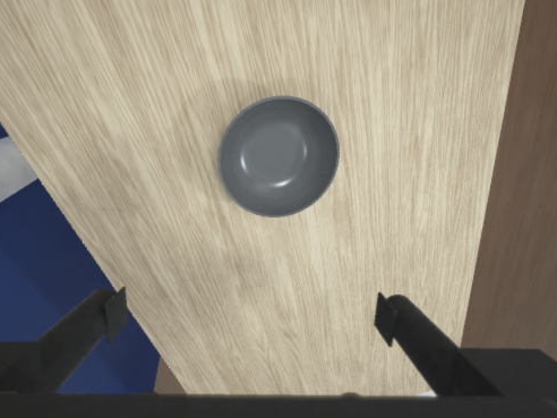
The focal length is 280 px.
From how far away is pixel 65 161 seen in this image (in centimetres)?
30.0

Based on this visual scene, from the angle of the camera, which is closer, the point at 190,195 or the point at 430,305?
the point at 190,195

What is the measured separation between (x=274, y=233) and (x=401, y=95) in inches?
9.41

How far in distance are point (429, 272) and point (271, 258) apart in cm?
29.4

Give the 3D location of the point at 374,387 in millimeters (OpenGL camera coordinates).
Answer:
(220, -416, -648)

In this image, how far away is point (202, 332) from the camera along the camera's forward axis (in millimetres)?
459

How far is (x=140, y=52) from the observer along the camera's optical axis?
273 mm

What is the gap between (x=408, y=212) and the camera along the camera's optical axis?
43.4cm

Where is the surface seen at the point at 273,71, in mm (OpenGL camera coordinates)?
(-6, 149, -307)

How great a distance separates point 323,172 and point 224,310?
27.5 centimetres

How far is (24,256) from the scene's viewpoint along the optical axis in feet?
1.73

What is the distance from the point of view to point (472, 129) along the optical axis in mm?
393

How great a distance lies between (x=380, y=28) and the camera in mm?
312

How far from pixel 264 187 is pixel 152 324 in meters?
0.29

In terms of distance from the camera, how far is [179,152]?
323 mm

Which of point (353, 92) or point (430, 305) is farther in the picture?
point (430, 305)

